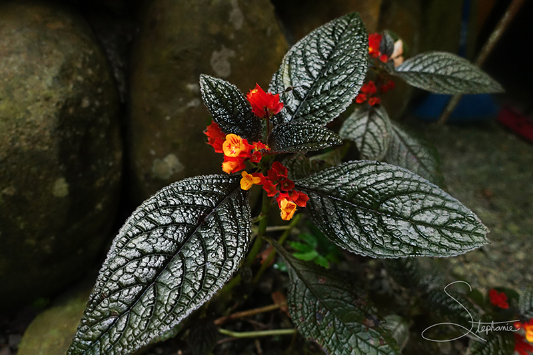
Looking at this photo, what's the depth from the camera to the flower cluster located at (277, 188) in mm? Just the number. 198
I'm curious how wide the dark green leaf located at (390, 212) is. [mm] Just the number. 43
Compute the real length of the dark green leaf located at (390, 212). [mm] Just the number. 92
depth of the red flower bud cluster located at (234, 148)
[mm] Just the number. 177
